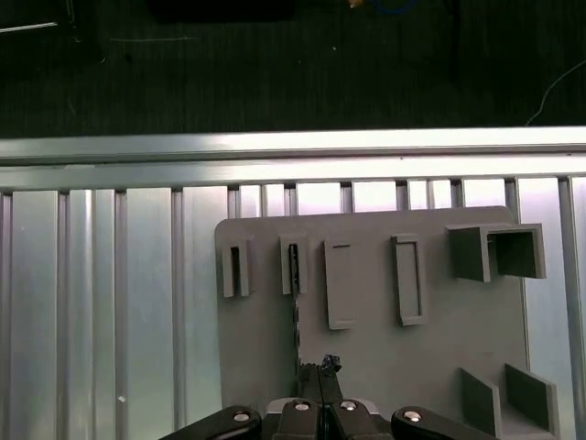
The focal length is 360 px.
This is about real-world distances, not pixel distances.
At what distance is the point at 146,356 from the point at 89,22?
121.2 centimetres

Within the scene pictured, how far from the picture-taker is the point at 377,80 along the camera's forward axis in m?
1.110

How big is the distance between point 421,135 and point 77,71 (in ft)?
3.857

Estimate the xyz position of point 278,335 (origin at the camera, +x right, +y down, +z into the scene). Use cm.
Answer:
(-0.9, 7.4, 24.4)

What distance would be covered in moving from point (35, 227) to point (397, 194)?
0.256 metres

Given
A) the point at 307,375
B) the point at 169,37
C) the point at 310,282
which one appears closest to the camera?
the point at 307,375

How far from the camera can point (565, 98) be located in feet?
3.725

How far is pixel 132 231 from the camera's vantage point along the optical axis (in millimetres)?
252

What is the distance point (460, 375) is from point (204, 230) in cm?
20.1

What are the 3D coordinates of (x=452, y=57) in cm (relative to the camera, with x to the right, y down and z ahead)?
(49.3, -51.3, 109.9)

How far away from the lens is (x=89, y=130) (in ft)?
3.529

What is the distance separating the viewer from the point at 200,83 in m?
1.089

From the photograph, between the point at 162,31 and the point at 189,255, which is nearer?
the point at 189,255

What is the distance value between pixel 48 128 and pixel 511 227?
124.9 centimetres

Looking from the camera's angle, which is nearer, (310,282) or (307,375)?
(307,375)

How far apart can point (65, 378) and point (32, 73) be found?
3.883 feet

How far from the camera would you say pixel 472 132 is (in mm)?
261

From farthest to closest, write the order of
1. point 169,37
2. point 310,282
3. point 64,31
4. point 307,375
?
point 169,37, point 64,31, point 310,282, point 307,375

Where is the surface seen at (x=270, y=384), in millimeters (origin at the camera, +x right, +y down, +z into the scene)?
(-14, 107, 242)

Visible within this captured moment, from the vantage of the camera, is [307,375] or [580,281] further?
[580,281]

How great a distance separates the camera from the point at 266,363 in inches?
9.54

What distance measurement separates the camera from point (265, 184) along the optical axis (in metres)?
0.257

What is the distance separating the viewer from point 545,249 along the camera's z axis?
0.259m
